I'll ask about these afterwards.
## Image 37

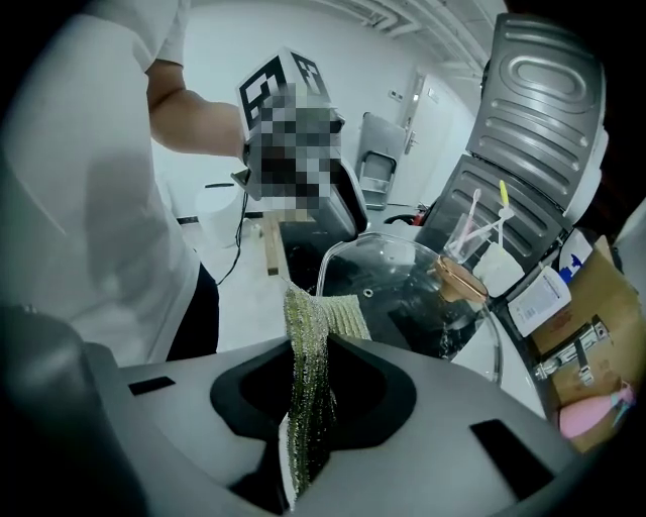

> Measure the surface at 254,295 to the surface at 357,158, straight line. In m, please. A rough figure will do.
1.7
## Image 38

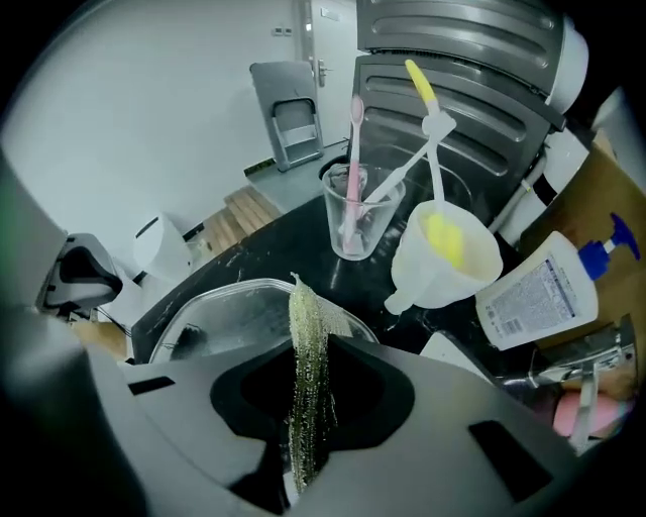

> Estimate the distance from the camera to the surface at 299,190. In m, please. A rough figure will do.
1.4
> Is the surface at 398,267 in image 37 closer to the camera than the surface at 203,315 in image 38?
no
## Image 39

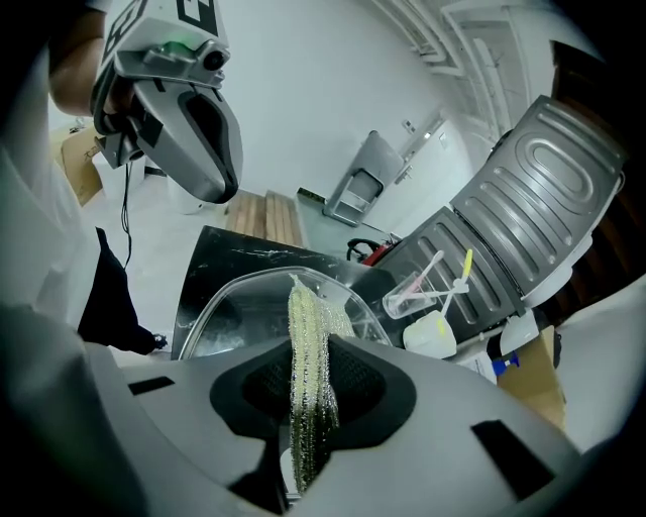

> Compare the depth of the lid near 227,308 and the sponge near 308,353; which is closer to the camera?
sponge
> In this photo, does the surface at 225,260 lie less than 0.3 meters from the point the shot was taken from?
yes
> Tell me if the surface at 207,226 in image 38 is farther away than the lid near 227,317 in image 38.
yes
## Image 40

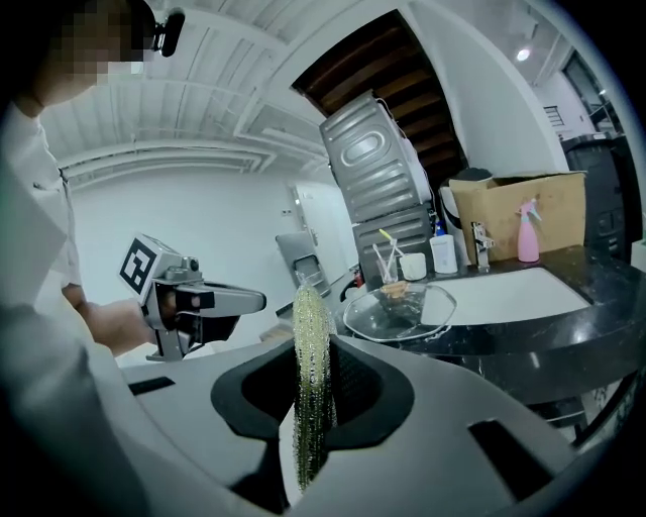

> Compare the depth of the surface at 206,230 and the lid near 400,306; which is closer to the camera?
lid near 400,306
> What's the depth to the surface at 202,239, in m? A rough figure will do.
1.5
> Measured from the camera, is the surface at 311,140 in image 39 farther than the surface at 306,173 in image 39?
no
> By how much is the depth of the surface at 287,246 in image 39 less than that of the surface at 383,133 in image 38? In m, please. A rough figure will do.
0.1
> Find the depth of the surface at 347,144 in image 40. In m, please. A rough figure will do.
0.9
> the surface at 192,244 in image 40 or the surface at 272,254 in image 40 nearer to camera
surface at 192,244 in image 40
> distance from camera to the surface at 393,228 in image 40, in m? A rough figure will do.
0.9
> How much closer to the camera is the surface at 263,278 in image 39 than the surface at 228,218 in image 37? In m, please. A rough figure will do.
1.0
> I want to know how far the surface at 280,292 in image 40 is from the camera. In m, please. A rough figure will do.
2.2
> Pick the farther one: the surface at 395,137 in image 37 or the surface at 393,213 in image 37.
surface at 393,213 in image 37
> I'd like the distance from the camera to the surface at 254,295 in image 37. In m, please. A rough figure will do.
1.1
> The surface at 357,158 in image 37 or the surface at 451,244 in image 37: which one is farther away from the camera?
surface at 357,158 in image 37
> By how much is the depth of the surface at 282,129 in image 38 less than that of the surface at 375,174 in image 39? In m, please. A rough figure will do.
0.4
